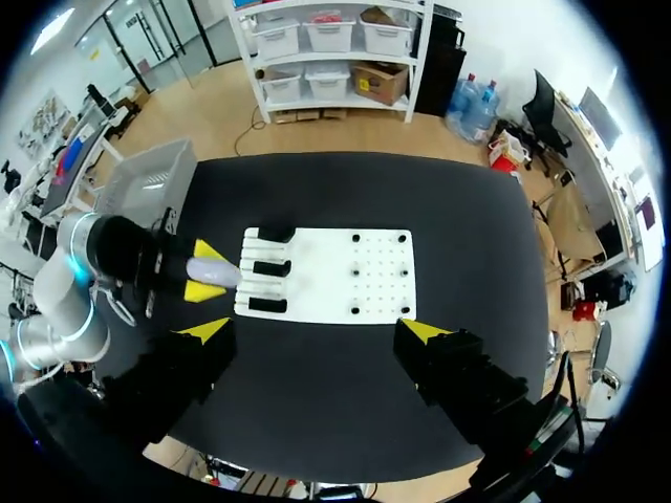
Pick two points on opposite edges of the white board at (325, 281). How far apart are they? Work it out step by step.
True size ~ 15.6 cm
Edges: (325, 323), (327, 229)
Apparent size = sqrt((327 - 325)**2 + (323 - 229)**2) = 94 px
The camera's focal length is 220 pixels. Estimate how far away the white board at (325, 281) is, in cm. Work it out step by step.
Distance from the camera = focal length * true size / apparent size = 220 * 15.6 / 94 = 36.5 cm
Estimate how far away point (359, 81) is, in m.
1.262
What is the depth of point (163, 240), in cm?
20.7
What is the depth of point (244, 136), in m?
1.558
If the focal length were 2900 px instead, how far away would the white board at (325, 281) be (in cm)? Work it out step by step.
Distance from the camera = focal length * true size / apparent size = 2900 * 15.6 / 94 = 481.3 cm
